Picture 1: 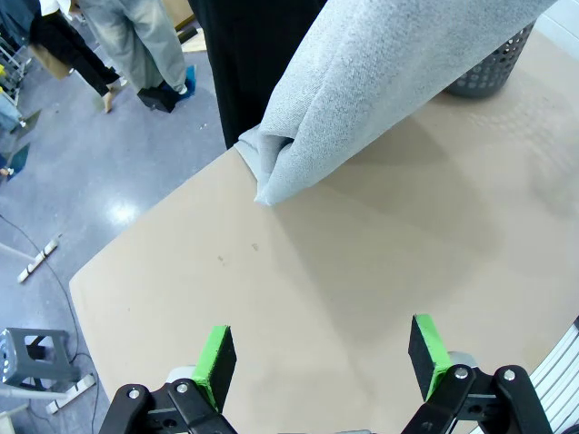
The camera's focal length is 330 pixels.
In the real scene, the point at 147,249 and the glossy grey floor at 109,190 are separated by 1.51 m, point to point.
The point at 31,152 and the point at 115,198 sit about 1.46 m from each other.
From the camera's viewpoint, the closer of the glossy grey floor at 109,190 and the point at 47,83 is the glossy grey floor at 109,190.
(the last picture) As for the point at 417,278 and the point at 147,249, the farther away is the point at 147,249.
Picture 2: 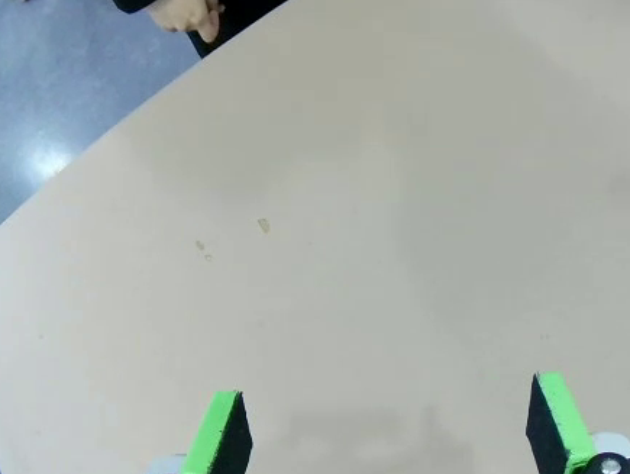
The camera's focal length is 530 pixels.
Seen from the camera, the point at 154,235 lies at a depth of 0.45 m.
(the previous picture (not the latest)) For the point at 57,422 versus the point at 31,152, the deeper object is the point at 31,152.
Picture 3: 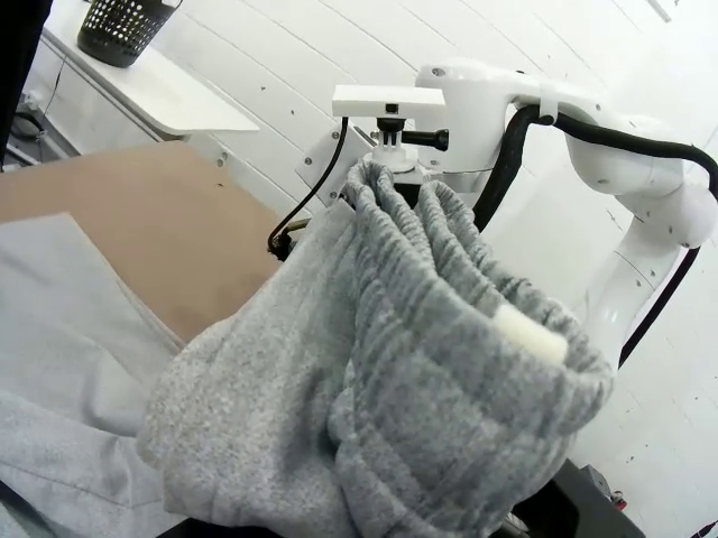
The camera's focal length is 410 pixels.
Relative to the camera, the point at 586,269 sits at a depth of 1.75 m.
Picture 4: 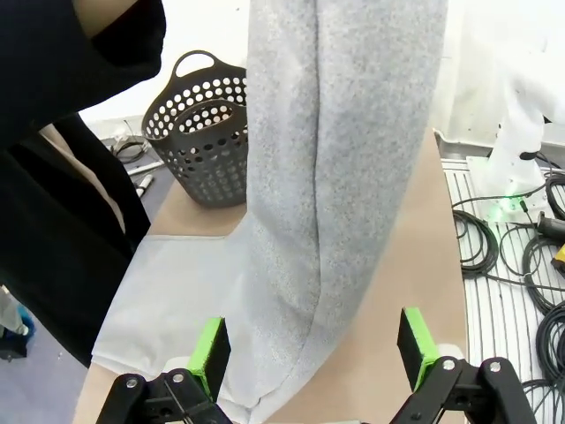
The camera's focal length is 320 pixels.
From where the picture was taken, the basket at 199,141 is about 0.46 m away.
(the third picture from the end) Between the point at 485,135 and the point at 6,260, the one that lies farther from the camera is the point at 6,260.
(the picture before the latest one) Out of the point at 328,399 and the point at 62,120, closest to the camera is the point at 328,399.
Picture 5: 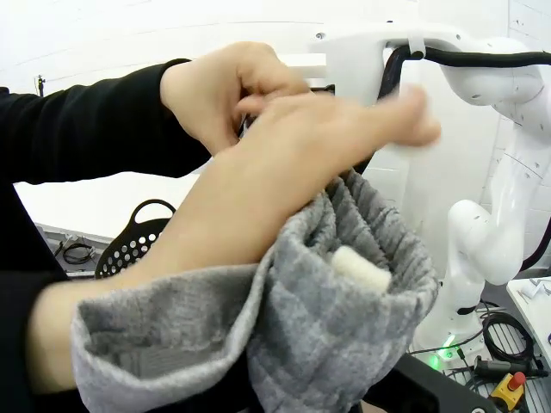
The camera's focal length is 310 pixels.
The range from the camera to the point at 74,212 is 1.06 m.
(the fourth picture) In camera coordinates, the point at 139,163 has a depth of 2.17 m.
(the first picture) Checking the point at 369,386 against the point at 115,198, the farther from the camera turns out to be the point at 115,198.
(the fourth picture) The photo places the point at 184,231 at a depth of 0.60 m.
